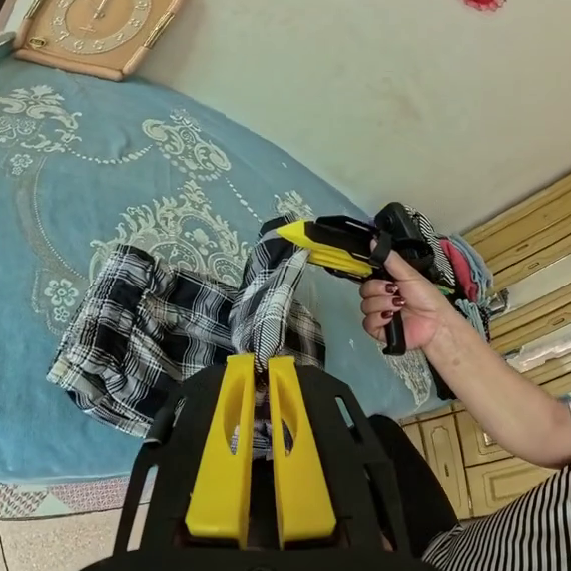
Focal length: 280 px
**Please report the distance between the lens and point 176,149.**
69.0cm

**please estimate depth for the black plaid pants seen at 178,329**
37.0cm

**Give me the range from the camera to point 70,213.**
38.2cm

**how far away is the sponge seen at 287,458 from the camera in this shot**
This photo doesn't show any sponge.

